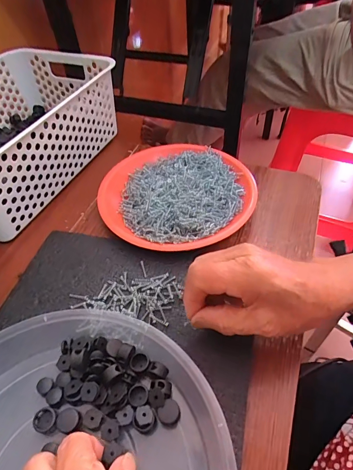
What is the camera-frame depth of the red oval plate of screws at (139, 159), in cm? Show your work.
Edges: (96, 197), (257, 197)
True size across the view ≈ 20.4 cm
Size in pixels = 257 − 96 = 161 px
Focal length ≈ 320 px
Depth = focal length × true size ÷ size in pixels = 320 × 20.4 ÷ 161 = 40.5 cm
